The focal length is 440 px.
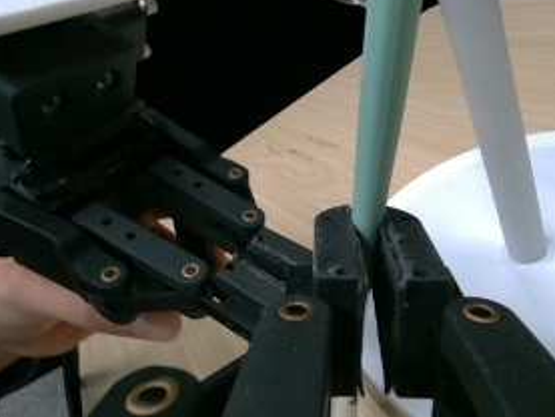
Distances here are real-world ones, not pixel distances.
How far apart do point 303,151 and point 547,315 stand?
29.5cm

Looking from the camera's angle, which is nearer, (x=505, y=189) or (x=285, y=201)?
(x=505, y=189)

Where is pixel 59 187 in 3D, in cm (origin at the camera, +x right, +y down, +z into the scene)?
(-7.0, -0.7, 14.8)

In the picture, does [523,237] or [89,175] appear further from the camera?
[523,237]

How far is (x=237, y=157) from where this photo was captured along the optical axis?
1.696 ft

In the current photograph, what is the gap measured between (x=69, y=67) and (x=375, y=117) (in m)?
0.113

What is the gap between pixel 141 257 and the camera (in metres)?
0.136

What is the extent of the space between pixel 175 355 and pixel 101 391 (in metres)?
0.062

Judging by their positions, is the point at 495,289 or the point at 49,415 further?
the point at 49,415

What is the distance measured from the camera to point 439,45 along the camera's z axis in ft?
1.607

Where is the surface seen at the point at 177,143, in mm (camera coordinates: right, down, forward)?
(-38, -25, 173)

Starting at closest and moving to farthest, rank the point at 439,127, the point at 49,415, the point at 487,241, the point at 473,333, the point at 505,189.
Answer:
the point at 473,333, the point at 505,189, the point at 487,241, the point at 439,127, the point at 49,415

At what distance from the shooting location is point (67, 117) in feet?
0.504

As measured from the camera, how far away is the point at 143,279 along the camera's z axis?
140 millimetres

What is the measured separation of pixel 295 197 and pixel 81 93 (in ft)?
0.807

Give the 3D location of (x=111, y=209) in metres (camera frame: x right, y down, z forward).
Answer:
(-0.059, 0.000, 0.162)

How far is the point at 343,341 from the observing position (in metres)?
0.072

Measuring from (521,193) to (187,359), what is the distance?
0.750 feet

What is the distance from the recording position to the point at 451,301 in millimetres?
68

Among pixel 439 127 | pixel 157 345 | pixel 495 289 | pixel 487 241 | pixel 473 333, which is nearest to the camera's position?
pixel 473 333

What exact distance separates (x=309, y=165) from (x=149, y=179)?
0.262 m

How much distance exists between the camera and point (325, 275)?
0.071m

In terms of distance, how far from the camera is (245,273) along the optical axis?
0.133 m
